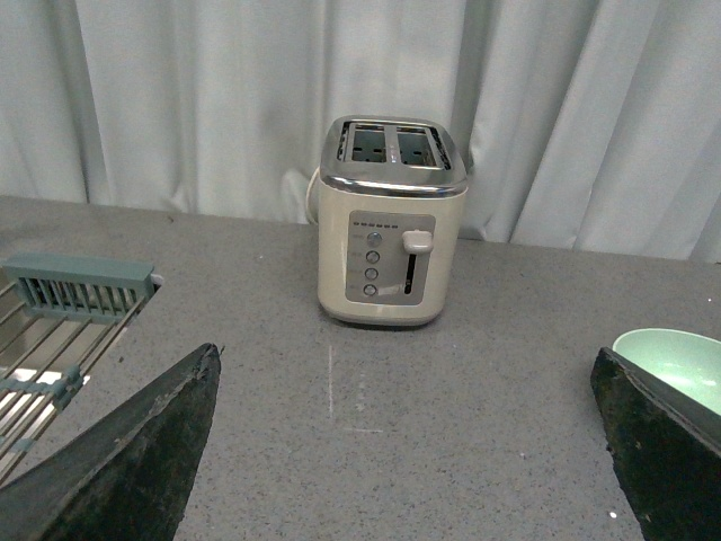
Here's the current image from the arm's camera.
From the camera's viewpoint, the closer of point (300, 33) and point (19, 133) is point (300, 33).
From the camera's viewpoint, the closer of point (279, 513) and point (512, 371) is point (279, 513).
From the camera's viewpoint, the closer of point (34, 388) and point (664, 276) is point (34, 388).
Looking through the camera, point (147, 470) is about 7.2 centimetres away.
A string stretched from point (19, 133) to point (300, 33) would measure 47.3 centimetres.
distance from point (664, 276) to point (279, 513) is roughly 63.8 centimetres
